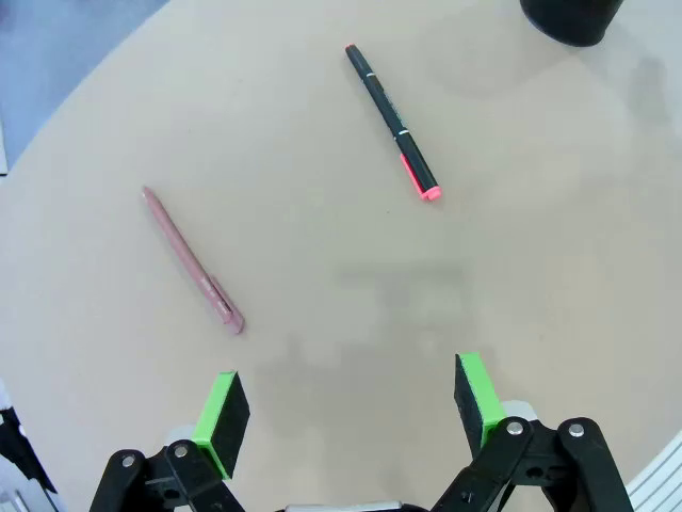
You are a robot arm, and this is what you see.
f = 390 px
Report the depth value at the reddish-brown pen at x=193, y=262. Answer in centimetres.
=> about 27.0 cm
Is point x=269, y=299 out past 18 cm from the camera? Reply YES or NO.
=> YES
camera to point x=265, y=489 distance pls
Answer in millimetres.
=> about 247 mm
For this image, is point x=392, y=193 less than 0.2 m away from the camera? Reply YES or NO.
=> NO
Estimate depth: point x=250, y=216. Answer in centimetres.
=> about 27.0 cm
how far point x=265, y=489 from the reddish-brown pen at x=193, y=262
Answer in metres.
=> about 0.176 m
